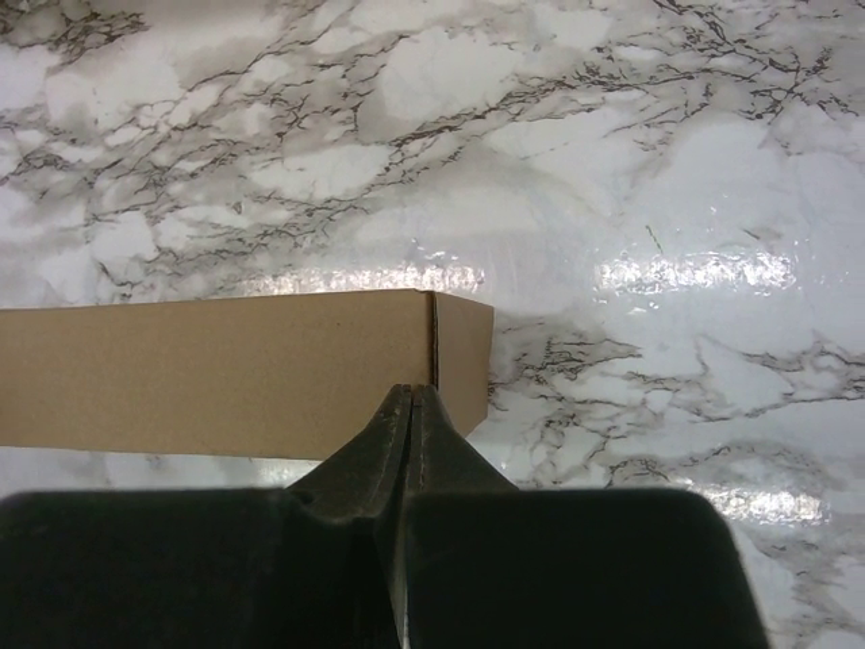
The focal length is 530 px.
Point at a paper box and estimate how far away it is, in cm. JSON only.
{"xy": [216, 372], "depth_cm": 16.8}
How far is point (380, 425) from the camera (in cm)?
11.1
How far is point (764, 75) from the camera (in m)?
0.212
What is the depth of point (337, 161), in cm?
25.9
